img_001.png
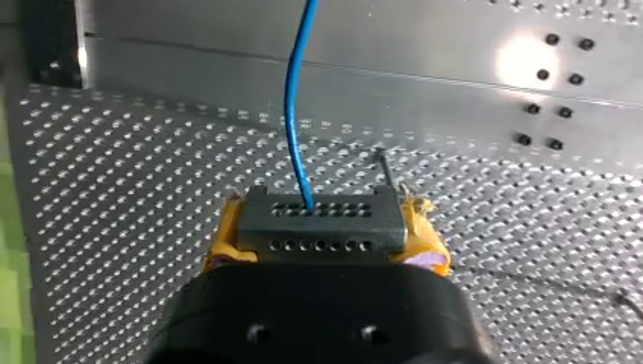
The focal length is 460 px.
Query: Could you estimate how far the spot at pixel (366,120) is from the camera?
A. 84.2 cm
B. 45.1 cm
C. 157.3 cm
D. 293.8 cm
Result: B
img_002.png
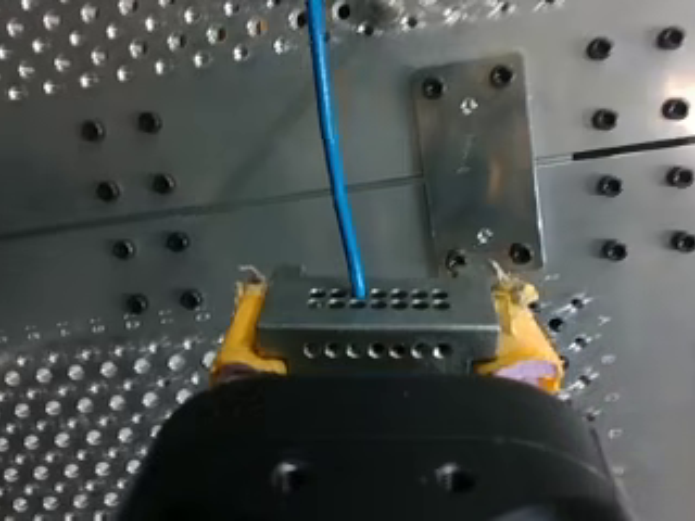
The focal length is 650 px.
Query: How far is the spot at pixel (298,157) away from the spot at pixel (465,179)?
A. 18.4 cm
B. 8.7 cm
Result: B
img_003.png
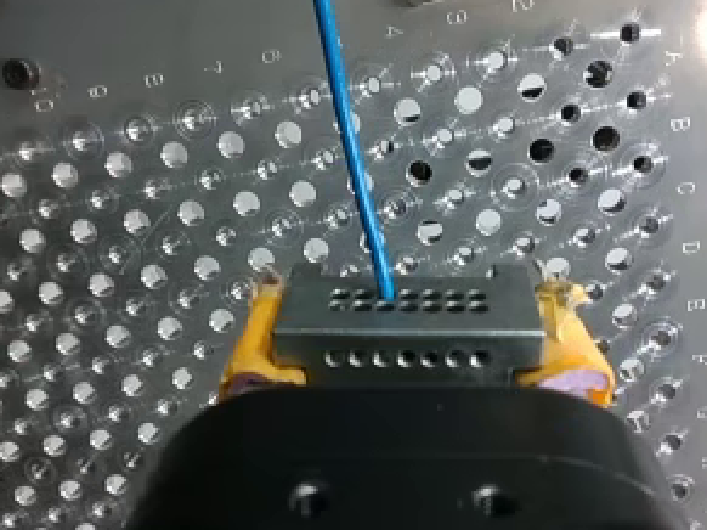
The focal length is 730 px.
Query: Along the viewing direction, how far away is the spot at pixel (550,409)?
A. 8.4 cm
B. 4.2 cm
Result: A
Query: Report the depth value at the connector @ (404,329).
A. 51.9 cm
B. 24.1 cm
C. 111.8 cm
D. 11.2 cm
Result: D
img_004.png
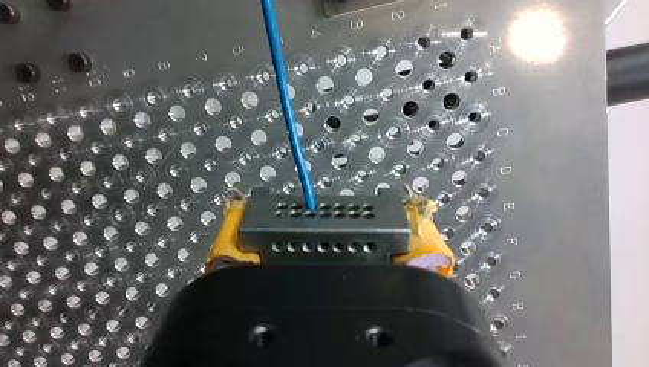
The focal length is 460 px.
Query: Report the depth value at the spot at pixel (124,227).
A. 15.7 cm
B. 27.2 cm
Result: B
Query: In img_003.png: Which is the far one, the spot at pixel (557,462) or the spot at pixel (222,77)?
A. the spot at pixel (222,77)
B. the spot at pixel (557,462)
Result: A
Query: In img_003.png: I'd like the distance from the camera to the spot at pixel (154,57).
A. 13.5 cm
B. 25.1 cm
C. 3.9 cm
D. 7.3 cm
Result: B
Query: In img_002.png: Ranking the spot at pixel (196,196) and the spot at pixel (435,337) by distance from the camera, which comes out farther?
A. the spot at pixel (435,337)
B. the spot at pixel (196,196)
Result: B
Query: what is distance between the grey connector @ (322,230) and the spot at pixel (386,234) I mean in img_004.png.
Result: 1.6 cm
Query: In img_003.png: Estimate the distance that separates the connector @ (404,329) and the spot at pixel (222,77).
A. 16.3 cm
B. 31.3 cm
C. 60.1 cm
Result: A
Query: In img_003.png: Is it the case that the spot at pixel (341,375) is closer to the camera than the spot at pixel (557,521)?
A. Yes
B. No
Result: B
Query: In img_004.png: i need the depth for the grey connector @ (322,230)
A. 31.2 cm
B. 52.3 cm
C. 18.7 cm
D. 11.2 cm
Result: D
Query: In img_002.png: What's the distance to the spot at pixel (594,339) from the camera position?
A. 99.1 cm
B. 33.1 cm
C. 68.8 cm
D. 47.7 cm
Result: B
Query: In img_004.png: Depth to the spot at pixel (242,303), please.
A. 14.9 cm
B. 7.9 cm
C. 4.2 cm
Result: B
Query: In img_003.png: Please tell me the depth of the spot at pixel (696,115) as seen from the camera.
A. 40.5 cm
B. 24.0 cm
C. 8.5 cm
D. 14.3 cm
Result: B
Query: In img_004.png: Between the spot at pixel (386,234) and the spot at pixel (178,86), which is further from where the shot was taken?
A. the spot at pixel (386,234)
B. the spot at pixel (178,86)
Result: B
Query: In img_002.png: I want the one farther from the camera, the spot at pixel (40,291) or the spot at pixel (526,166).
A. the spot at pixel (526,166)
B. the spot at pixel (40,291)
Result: B
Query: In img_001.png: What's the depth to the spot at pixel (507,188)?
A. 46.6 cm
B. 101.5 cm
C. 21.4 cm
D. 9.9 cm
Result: A
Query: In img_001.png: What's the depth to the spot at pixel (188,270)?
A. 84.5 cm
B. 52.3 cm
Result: B
